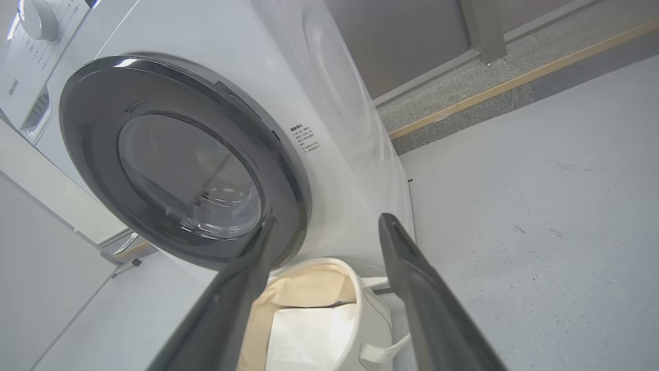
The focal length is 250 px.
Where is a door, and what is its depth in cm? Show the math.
Pixel: (92, 144)
Edges: (78, 70), (292, 257)
Size in pixels = √((292 − 78)² + (257 − 70)²) = 284 px
True size ≈ 46.7 cm
Depth = focal length × true size ÷ size in pixels = 250 × 46.7 ÷ 284 = 41.1 cm
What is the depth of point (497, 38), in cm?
96.7
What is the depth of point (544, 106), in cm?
84.7
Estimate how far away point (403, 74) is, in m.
1.176
